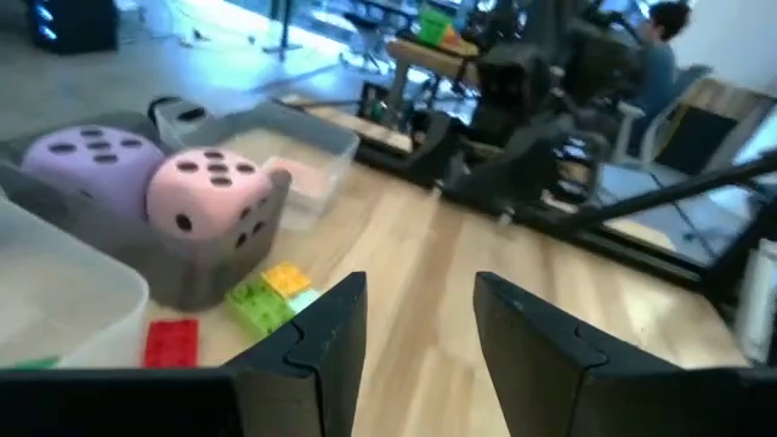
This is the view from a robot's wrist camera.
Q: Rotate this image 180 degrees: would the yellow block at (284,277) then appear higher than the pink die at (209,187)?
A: Yes
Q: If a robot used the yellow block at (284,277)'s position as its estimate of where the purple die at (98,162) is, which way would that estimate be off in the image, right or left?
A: Right
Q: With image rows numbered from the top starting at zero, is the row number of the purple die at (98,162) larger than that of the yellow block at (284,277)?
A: No
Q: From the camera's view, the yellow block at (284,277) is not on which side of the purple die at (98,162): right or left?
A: Left
